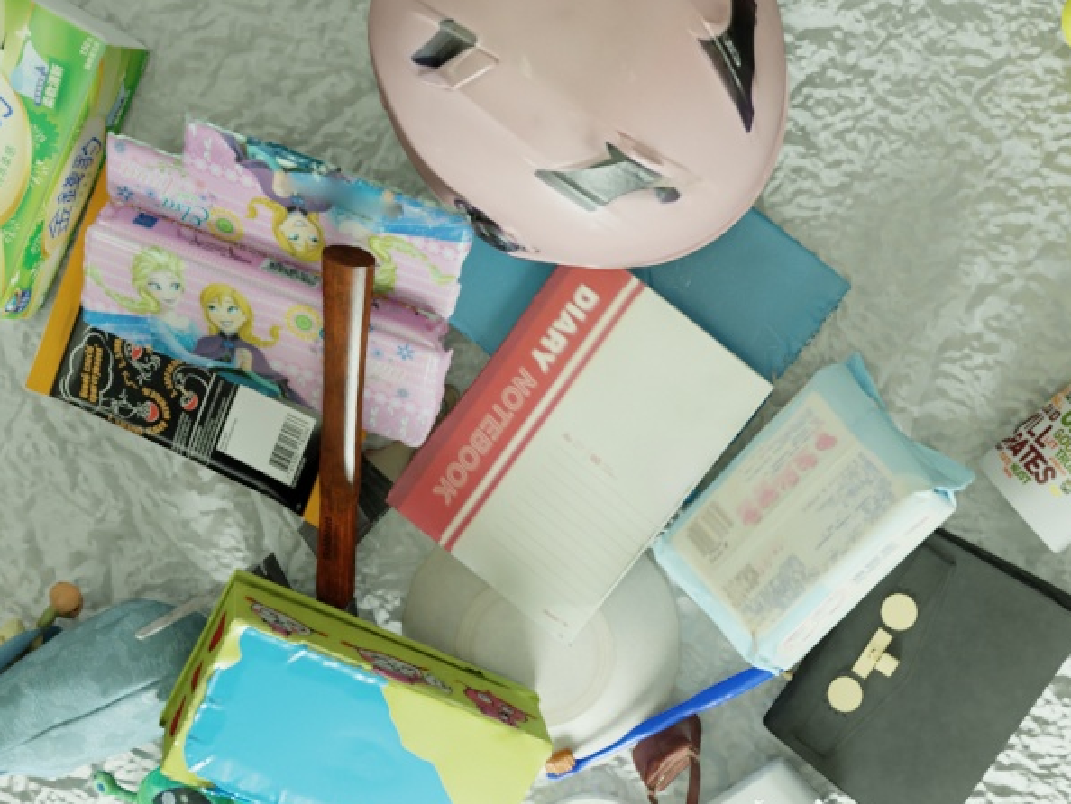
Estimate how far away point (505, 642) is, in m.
1.083
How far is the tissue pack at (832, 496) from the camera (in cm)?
101.5
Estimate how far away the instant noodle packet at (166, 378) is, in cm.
106.8
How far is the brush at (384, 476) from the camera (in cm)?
108.7
